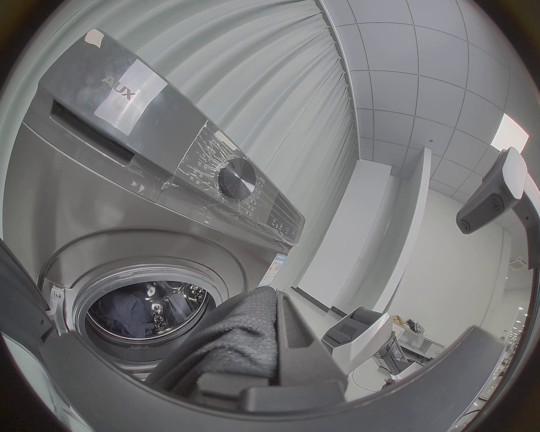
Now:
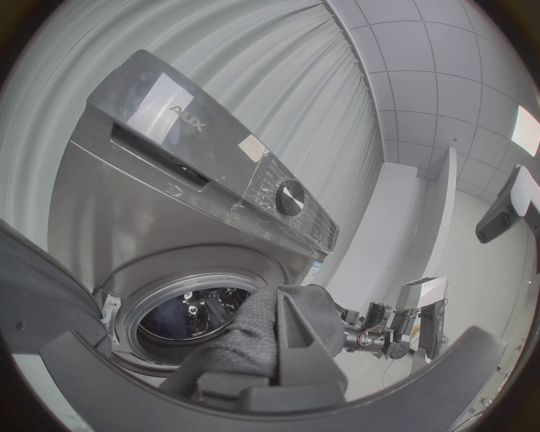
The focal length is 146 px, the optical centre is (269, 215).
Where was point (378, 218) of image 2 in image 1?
[350, 213]
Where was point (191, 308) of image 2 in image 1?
[154, 306]
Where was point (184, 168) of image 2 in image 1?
[110, 141]
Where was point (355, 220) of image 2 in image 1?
[328, 215]
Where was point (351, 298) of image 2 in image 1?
[325, 291]
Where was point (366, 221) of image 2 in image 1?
[339, 216]
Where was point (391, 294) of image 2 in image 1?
[363, 286]
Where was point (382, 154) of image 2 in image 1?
[357, 151]
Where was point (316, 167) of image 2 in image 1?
[288, 160]
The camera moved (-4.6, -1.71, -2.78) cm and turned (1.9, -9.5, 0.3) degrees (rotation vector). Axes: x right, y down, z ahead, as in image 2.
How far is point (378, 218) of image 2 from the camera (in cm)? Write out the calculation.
Same point in image 1: (350, 213)
Lens distortion: too large to triangulate
Estimated depth ≈ 216.1 cm
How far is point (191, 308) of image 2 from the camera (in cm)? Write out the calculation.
Same point in image 1: (154, 306)
Lens distortion: too large to triangulate
Estimated depth ≈ 51.4 cm
